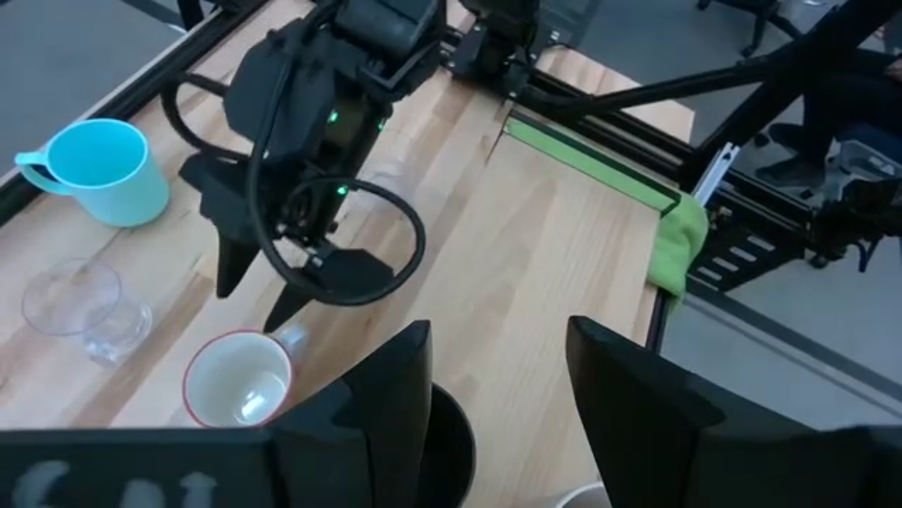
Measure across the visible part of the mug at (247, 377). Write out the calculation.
Real span ≈ 8.3 cm
Opposite edges: (184, 382), (292, 374)
Span in pixels = √((292 - 184)² + (382 - 374)²) = 108 px
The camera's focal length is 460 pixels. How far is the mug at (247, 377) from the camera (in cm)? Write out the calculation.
Depth = focal length · real span / span in pixels = 460 · 8.3 / 108 = 35.4 cm
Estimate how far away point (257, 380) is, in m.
0.38
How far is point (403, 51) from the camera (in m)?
0.31
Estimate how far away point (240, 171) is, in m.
0.31
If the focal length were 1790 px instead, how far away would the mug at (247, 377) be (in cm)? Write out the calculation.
Depth = focal length · real span / span in pixels = 1790 · 8.3 / 108 = 137.6 cm
